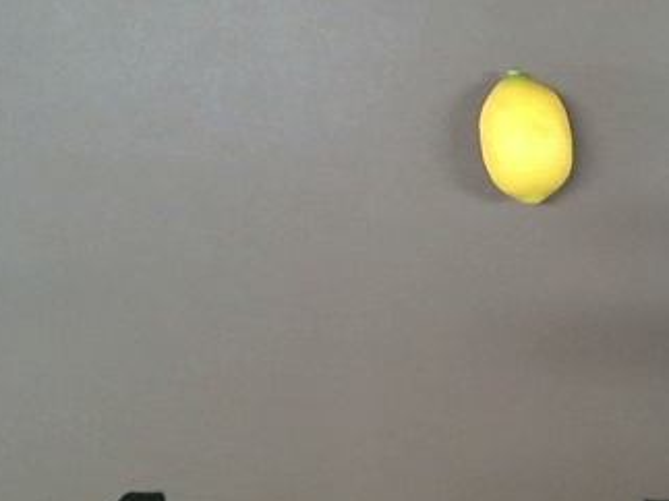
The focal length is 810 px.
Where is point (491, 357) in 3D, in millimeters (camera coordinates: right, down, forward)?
(120, 81, 605)

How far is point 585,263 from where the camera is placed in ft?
1.91

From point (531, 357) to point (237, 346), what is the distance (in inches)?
8.91

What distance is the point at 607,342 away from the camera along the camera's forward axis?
588 mm

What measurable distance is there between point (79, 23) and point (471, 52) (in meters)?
0.29

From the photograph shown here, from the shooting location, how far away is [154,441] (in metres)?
0.66

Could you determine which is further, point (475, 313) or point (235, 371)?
point (235, 371)

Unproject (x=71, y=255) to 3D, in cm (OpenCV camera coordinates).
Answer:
(-19.8, 0.4, 64.8)

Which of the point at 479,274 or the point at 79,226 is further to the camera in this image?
the point at 79,226

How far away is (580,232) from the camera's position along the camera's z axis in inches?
22.77

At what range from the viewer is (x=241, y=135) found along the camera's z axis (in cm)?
60.9

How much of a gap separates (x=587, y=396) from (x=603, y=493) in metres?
0.08

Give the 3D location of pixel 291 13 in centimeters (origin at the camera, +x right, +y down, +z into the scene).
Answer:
(-3.0, -17.2, 58.8)

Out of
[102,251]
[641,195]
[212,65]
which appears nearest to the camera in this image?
[641,195]

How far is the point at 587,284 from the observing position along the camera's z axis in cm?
58.4

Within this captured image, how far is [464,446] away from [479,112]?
0.844 feet

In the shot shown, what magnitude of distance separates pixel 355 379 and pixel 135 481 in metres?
0.20

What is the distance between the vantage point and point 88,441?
26.48 inches

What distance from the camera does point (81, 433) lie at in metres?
0.67

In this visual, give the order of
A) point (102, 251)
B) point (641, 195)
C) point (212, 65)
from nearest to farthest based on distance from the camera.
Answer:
point (641, 195)
point (212, 65)
point (102, 251)

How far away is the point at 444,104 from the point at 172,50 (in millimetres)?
202

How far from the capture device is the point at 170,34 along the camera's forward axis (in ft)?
1.99

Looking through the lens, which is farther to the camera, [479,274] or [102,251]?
[102,251]
